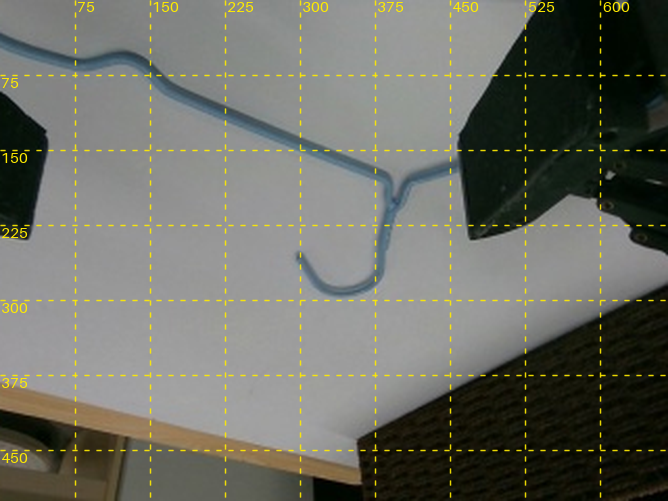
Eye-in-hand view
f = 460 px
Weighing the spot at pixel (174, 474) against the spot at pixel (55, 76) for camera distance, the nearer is the spot at pixel (55, 76).
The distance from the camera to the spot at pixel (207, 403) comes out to 16.3 inches.
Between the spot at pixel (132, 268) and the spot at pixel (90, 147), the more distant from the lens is the spot at pixel (132, 268).
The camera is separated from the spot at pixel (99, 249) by 10.3 inches.
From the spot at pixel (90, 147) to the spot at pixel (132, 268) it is 3.5 inches.
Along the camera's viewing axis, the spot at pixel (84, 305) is 11.6 inches out.
